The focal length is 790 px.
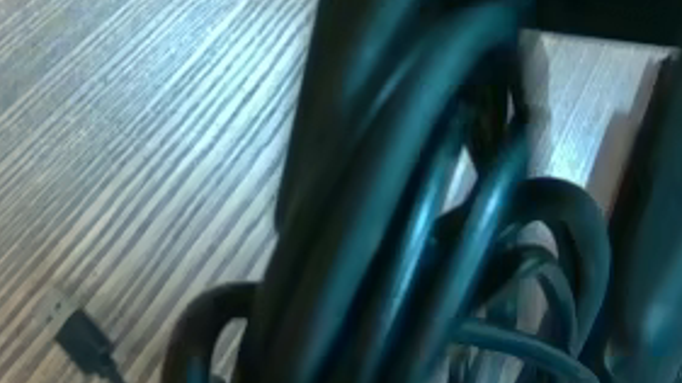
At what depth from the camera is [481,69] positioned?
9.3 cm

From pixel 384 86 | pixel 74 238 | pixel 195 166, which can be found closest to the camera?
pixel 384 86

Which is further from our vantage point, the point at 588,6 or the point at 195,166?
the point at 195,166

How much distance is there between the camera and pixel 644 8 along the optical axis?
5.16 inches

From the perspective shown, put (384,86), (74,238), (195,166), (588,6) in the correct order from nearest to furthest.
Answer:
(384,86) → (588,6) → (74,238) → (195,166)

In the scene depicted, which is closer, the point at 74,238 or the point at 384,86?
the point at 384,86

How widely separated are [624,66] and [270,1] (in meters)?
0.252

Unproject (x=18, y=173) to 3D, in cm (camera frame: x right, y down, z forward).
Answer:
(-11.6, -0.6, 27.3)

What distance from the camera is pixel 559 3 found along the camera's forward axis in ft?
0.443

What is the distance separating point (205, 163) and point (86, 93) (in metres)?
0.055

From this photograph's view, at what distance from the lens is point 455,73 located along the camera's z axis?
0.296 feet

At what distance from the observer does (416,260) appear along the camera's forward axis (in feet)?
0.274

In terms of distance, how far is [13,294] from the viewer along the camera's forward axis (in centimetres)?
26.2

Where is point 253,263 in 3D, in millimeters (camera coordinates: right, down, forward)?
(-36, 28, 318)

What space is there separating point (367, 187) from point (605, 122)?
42.0cm

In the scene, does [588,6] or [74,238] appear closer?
[588,6]

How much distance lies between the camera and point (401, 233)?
0.084 metres

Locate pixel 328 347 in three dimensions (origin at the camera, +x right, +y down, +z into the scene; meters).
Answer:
(-0.001, 0.016, 0.081)

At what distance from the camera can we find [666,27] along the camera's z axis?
0.432 ft

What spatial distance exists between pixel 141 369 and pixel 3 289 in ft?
0.185

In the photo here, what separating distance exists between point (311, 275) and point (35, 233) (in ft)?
0.711

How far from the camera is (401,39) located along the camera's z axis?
0.090 meters

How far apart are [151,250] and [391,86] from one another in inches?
8.80
